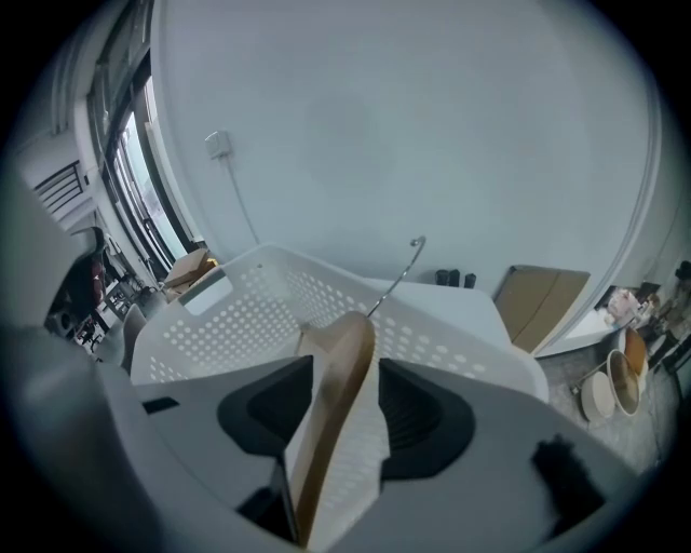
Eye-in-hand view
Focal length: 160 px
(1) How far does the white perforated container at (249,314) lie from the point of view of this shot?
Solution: approx. 259 millimetres
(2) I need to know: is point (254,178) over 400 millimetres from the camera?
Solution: yep
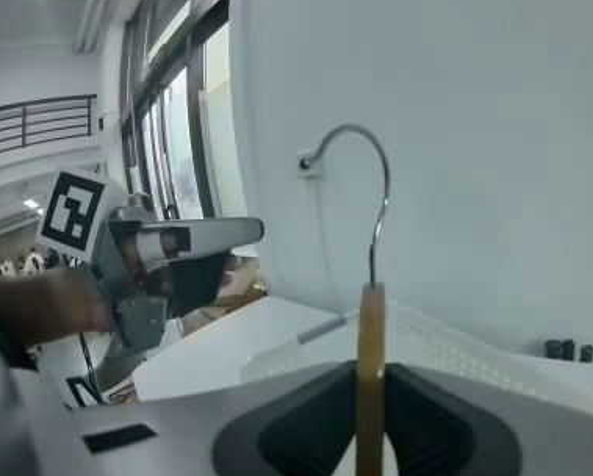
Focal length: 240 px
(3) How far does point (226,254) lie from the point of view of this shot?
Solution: approx. 251 millimetres
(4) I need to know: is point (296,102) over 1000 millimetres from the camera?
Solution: nope
